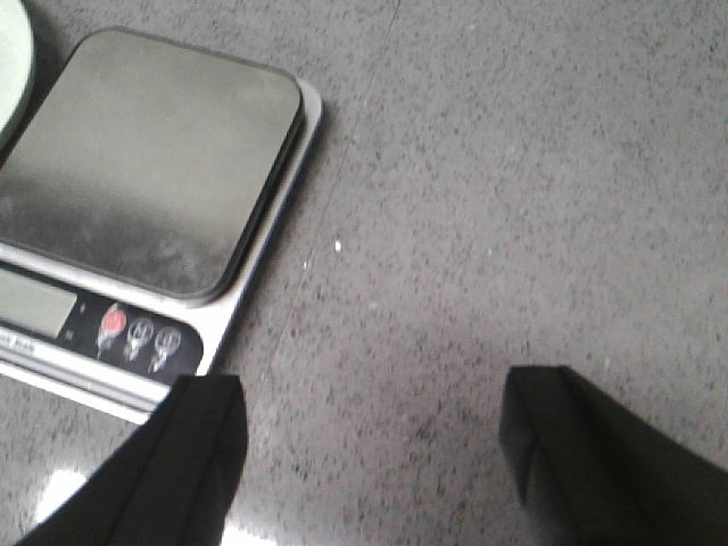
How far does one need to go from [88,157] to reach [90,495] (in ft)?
0.848

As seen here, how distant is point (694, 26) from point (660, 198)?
133 mm

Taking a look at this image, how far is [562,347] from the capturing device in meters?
0.290

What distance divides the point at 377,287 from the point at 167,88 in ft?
0.515

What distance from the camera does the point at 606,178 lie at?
32.6cm

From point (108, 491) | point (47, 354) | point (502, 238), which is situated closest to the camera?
point (108, 491)

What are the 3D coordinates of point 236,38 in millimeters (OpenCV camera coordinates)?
(-80, -143, 364)

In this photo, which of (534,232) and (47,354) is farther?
(534,232)

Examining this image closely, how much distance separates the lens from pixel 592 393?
0.094m

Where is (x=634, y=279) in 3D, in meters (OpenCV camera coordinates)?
(0.147, 0.010, 0.303)

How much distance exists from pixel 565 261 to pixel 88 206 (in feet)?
0.828

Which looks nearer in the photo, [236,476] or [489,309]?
[236,476]

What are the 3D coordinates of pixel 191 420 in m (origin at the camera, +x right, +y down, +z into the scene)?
(-0.028, 0.026, 0.092)

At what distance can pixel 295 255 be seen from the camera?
31.0cm

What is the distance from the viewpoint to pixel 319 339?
29.2 cm

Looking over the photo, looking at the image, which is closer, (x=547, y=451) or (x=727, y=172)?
(x=547, y=451)

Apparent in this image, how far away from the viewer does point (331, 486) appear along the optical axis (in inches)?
10.50

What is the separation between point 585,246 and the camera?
31.0 centimetres

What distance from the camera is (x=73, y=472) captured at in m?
0.272

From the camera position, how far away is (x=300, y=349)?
290 mm

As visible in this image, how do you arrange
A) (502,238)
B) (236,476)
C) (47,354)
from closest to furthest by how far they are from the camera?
(236,476) < (47,354) < (502,238)

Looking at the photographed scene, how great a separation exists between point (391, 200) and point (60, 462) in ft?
0.706

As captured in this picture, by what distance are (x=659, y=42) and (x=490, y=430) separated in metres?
0.269
